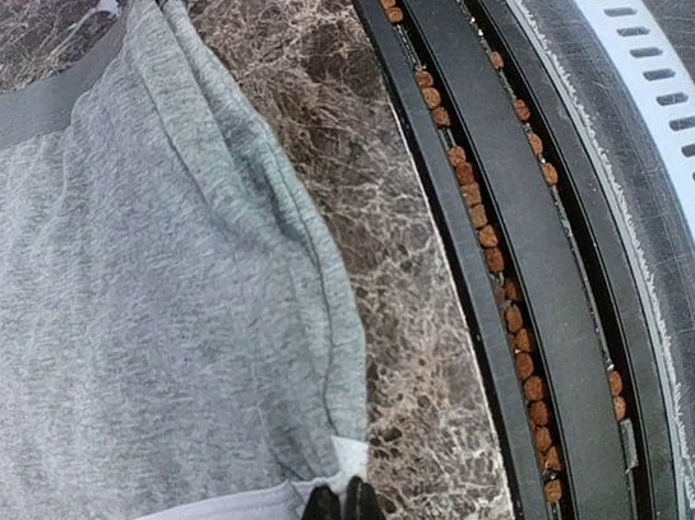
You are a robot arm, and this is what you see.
Q1. Guess how far point column 392, row 478 is from the lens. Use cm.
A1. That's 12.3 cm.

Q2. Which of point column 324, row 321 and point column 153, row 156 is at the front, depth-wise?
A2. Point column 324, row 321, I think.

Q3. How far does point column 52, row 335 lie from the point of view of this shot (cm)?
A3. It's about 13.7 cm away.

Q4. Not the pixel distance, the real one: how far is point column 324, row 321 from point column 153, row 156 (cm)?
A4. Approximately 8.4 cm.

Q5. Looking at this photo, what's the depth of point column 144, row 124 (cm)?
A5. 14.5 cm.

Q6. Range to point column 31, row 481 (cm)?
A6. About 12.1 cm from the camera.

Q7. Please determine how far apart point column 31, row 481 and point column 52, row 335 are. Use cm.
A7. I'd say 5.9 cm.

